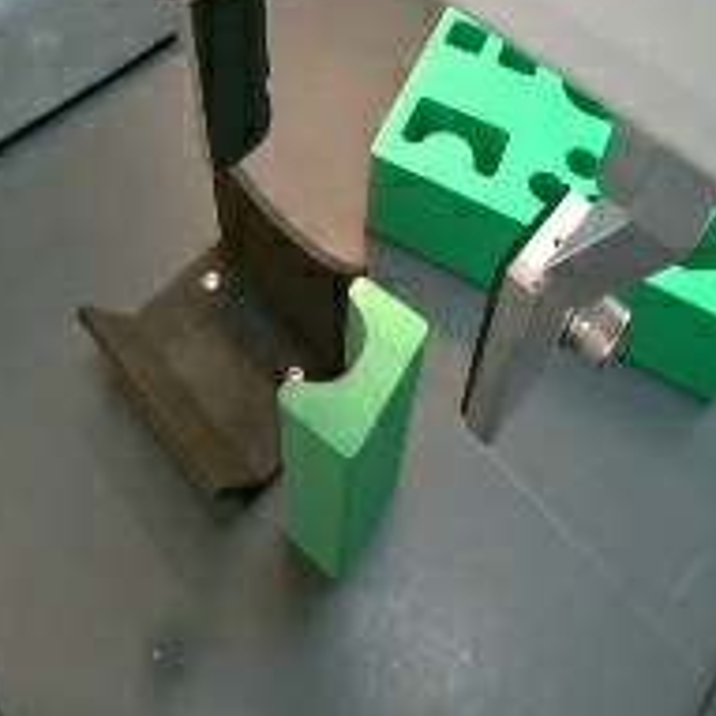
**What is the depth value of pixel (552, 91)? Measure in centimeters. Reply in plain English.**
About 40.0 cm from the camera.

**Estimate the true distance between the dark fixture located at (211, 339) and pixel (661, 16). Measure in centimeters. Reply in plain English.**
Straight line: 30.6 cm.

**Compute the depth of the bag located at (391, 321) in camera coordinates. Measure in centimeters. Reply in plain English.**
No bag in view, so I can't say.

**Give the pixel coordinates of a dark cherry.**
I don't see the dark cherry anywhere in the frame.

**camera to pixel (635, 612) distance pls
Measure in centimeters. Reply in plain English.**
Close to 29.8 cm.

